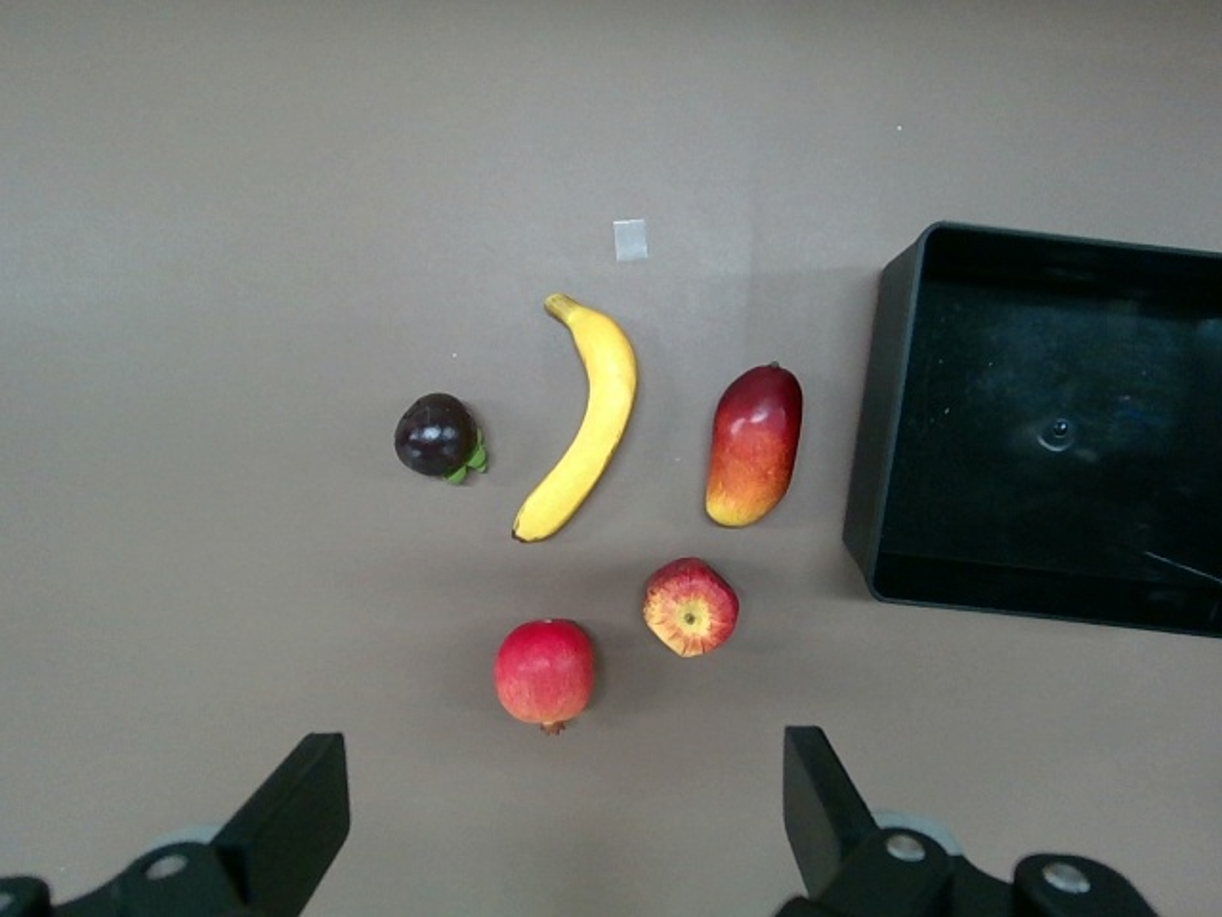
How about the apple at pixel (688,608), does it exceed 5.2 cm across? yes
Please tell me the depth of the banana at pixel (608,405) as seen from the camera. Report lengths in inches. 21.4 in
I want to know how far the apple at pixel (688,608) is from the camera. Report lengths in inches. 20.9 in
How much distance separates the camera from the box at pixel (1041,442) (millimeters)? 562 mm
